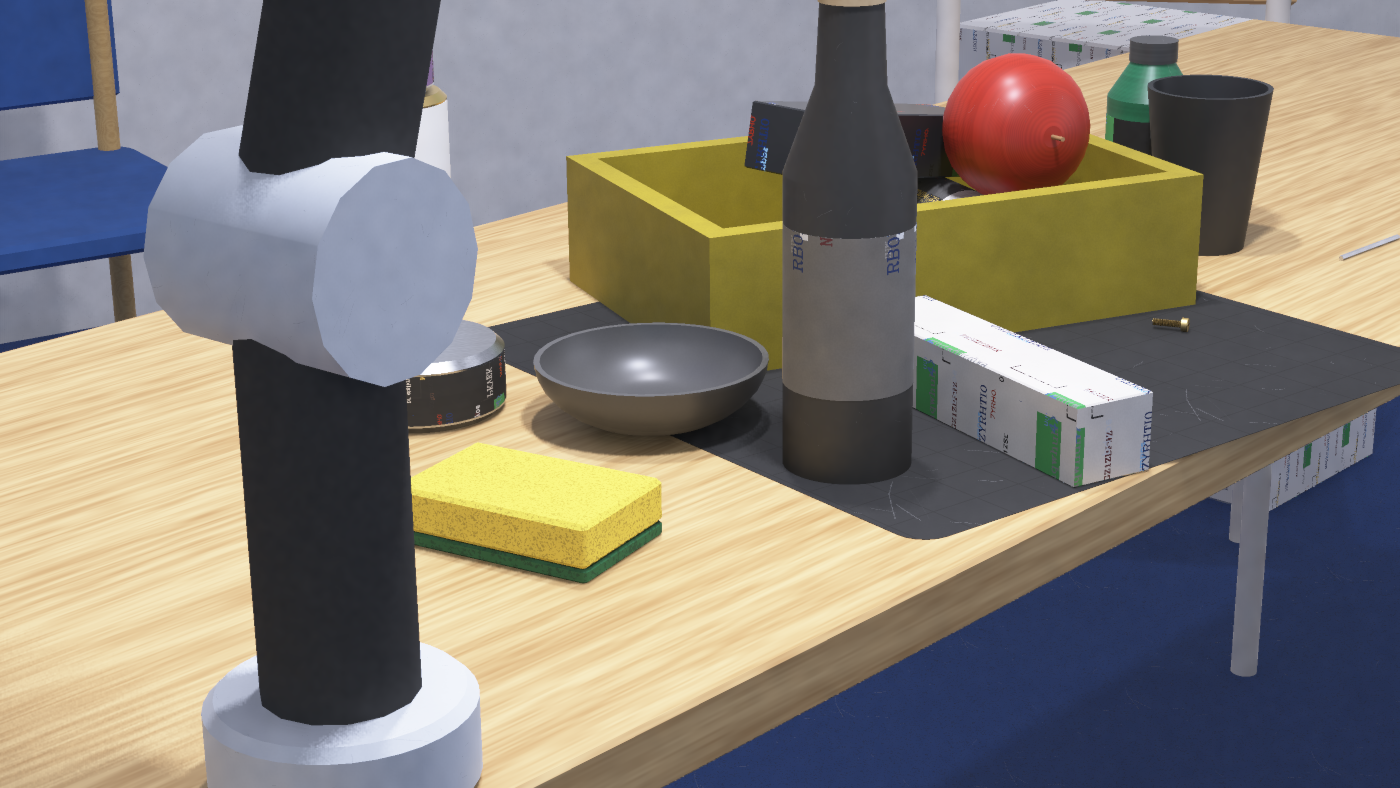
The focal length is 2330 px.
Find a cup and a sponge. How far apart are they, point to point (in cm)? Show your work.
Cup: pixel (1213, 146), depth: about 137.5 cm
Sponge: pixel (534, 511), depth: about 95.8 cm
Difference across the image: about 42.0 cm
Depth difference = 137.5 - 95.8 = 41.7 cm
Straight-line distance = sqrt(difference across the image^2 + depth difference^2) = sqrt(42.0^2 + 41.7^2) = 59.2 cm
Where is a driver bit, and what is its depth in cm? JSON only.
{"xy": [1369, 247], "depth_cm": 141.1}
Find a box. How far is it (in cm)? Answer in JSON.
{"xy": [1028, 398], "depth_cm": 106.3}
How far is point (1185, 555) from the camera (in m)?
2.85
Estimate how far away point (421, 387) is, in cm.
111.1
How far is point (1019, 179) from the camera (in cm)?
129.2
